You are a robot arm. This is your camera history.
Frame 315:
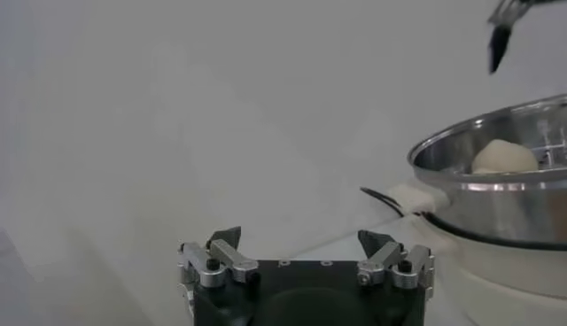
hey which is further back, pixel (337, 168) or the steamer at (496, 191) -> pixel (337, 168)
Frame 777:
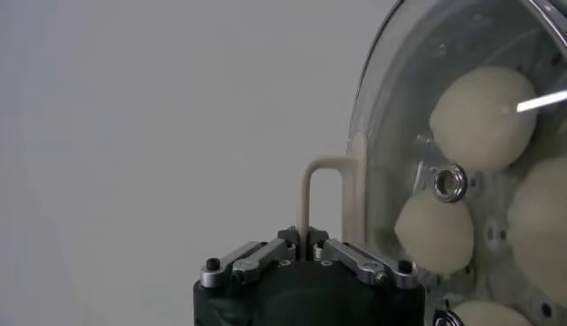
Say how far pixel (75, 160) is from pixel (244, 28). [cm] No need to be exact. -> 40
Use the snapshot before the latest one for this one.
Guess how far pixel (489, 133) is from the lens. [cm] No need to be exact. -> 45
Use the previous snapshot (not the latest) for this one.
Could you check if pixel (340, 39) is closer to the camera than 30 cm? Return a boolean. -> False
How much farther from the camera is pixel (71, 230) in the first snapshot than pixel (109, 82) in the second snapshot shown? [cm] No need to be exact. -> 8
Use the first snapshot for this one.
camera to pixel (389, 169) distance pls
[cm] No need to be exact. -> 69
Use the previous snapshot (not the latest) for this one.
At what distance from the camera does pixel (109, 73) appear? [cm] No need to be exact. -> 58
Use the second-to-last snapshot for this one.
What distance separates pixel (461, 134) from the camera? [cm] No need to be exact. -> 45
